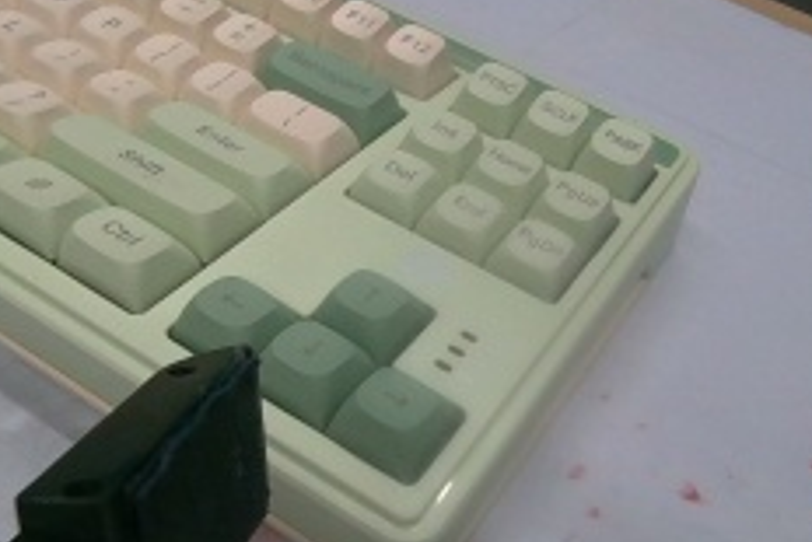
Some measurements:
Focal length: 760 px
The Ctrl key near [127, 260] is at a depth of 15 cm.
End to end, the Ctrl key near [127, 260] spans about 2 cm.
